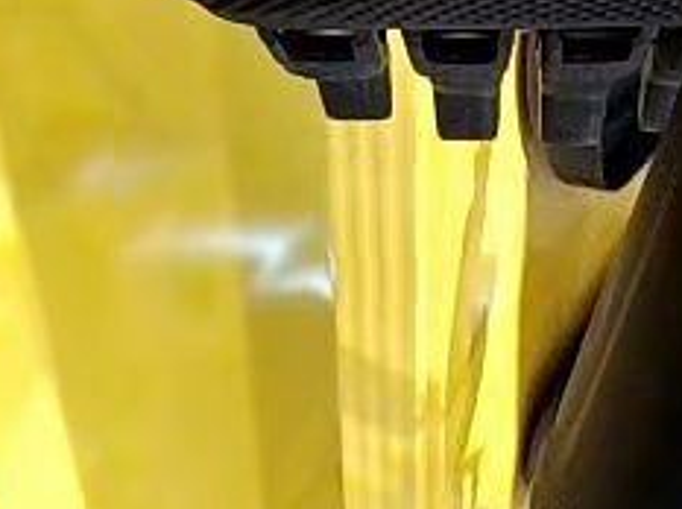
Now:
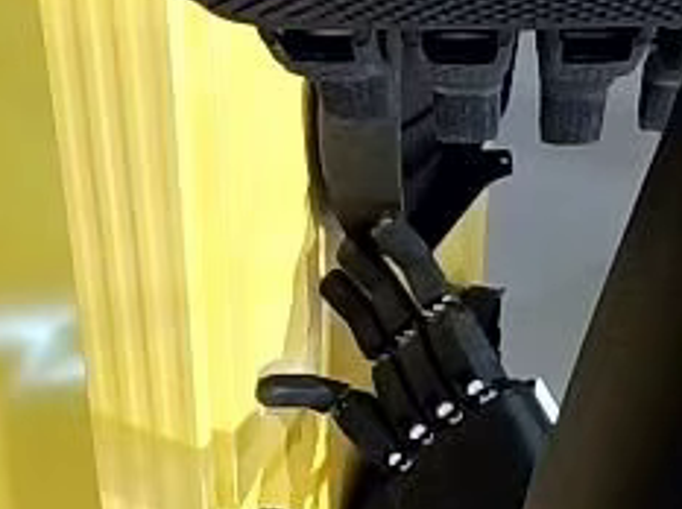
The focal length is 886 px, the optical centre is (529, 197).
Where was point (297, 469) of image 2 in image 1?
[480, 366]
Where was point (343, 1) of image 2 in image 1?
on the gripper
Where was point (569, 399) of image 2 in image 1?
on the gripper
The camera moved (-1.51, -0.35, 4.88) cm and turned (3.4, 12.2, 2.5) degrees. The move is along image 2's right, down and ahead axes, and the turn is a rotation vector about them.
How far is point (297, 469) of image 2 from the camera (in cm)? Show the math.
Same point in image 1: (480, 366)
Lens distortion: small
Corrected for the turn = (480, 366) rotated by (-3.4, -12.2, -2.5) degrees = (293, 435)
Parallax in y = 435 − 469 = -34 px
Pixels from centre = 435 − 197 = 238 px
Depth = (focal length × move down − pixels from centre × move ahead) ÷ parallax = (886 × (-0.35) − 238 × 4.88) ÷ (-34) = (-310.1 − 1161.44) ÷ (-34) = -1471.54 ÷ (-34) = 43.3 cm
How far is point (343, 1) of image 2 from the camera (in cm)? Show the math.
Same point in image 1: it moves with the camera, so can't triangulate
Estimated depth ≈ 9.2 cm
